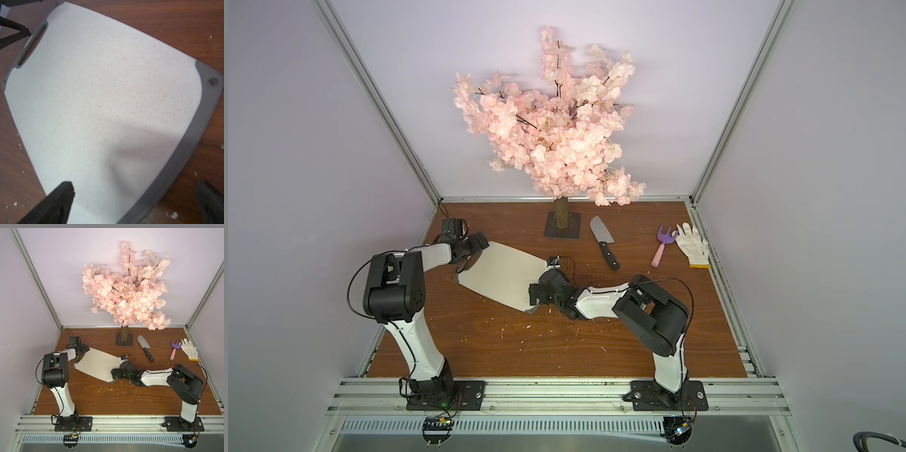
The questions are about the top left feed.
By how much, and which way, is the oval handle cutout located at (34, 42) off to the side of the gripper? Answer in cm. 21.0 cm left.
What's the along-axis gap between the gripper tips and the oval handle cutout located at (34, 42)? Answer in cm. 24.3 cm.
